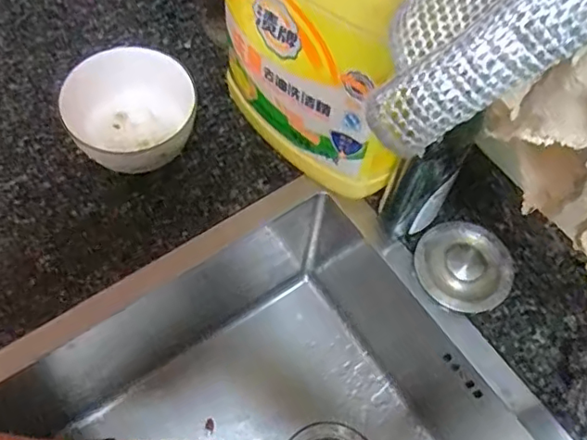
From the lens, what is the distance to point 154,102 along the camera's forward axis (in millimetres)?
573

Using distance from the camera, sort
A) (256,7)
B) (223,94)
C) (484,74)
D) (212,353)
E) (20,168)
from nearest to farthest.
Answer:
1. (484,74)
2. (256,7)
3. (20,168)
4. (223,94)
5. (212,353)

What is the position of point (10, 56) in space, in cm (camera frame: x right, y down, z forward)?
(-28.9, -16.7, 60.2)

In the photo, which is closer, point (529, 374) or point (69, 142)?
point (529, 374)

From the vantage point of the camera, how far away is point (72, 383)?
1.668ft

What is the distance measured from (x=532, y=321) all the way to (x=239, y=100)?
326 mm

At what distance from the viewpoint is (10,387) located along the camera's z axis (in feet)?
1.55

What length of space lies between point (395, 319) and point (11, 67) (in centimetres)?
49.5

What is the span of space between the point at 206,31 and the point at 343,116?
24.7cm

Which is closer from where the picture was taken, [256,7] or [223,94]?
[256,7]

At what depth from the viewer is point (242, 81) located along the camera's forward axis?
0.52 metres

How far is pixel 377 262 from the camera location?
0.71 meters

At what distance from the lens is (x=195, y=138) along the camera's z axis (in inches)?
22.59

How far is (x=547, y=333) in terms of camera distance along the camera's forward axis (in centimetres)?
50.0

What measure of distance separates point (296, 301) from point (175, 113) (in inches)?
10.89

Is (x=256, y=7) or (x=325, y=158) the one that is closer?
(x=256, y=7)

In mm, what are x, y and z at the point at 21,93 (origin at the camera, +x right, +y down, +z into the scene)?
(-270, -126, 585)

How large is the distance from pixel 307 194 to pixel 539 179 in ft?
0.96

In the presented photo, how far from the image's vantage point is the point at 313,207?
57.6cm

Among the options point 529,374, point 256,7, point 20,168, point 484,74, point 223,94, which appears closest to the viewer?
point 484,74

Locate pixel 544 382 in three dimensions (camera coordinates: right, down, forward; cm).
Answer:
(20.4, 13.2, 48.0)

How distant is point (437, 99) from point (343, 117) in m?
0.29

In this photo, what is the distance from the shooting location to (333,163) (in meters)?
0.51
